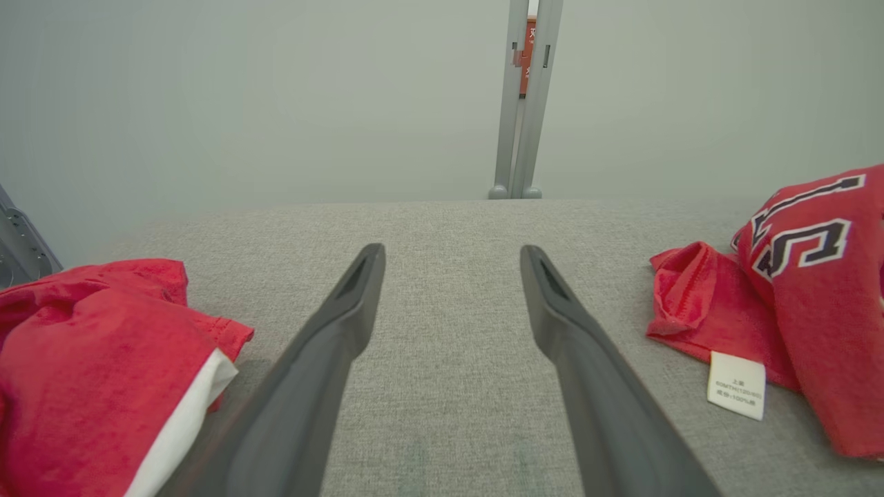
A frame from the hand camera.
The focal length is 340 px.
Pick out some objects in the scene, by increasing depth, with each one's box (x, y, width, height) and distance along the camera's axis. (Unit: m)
metal stand: [488, 0, 40, 199]; 0.548 m
metal stand: [511, 0, 52, 199]; 0.709 m

